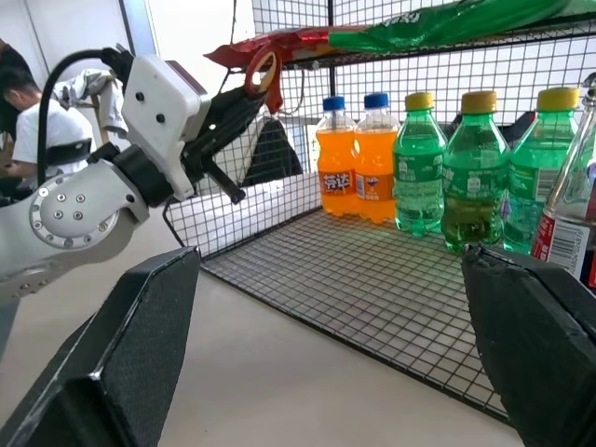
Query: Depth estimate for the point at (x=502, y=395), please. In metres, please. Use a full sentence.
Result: The range from the camera to the point at (x=502, y=395) is 0.078 m.
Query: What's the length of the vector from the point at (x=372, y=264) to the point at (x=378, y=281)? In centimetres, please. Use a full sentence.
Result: In the real scene, the point at (x=372, y=264) and the point at (x=378, y=281) are separated by 3.3 cm, point to point.
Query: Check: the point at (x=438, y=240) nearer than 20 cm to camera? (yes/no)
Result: No
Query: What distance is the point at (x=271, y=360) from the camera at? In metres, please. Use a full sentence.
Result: The distance from the camera to the point at (x=271, y=360) is 0.272 m.
